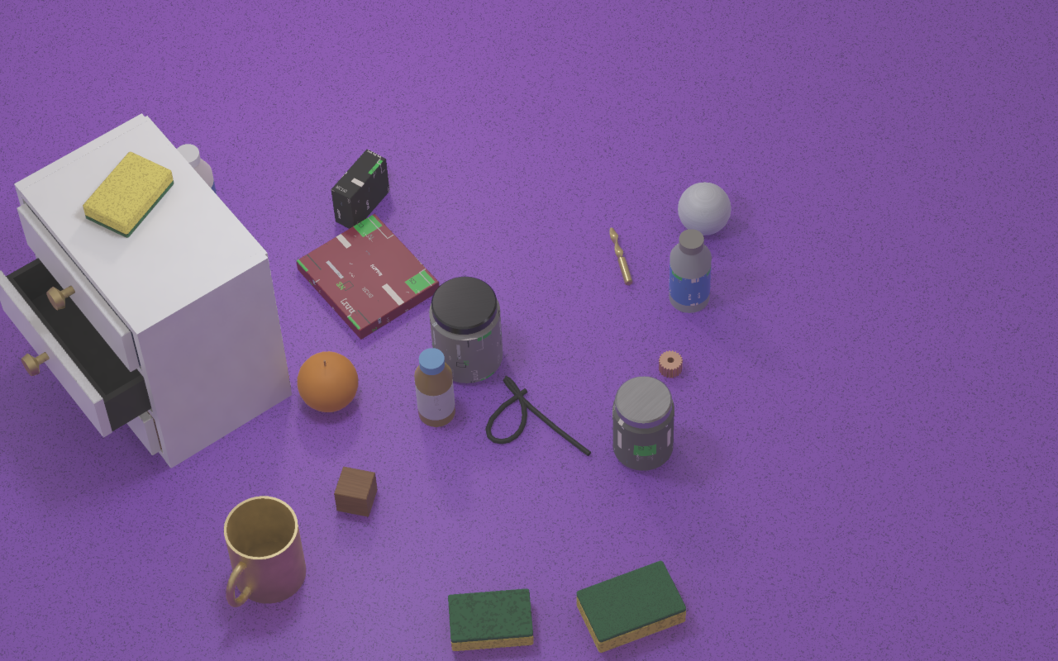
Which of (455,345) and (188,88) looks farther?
(188,88)

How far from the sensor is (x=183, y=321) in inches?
117.21

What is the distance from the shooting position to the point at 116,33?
357.3 centimetres

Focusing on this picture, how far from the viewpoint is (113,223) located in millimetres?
3008

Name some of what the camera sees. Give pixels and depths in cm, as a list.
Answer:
- box (368, 276): 329.7 cm
- sponge (631, 606): 299.9 cm

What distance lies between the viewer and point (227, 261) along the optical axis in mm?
2995

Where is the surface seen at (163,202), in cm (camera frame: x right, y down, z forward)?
(-42.1, -14.7, 304.8)

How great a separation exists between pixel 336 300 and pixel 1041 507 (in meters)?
0.89

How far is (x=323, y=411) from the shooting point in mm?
3185

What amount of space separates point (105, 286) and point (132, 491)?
0.29 m

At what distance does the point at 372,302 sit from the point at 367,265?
5.8cm

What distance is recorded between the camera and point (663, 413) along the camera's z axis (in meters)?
3.06

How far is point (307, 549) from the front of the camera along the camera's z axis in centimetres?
309.1

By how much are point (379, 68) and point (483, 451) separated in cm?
62.8

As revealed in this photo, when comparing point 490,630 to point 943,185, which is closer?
point 490,630

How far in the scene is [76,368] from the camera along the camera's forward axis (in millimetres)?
3040

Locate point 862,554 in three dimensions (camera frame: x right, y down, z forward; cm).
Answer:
(38.6, 25.9, 306.7)

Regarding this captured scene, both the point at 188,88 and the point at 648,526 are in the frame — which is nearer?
the point at 648,526
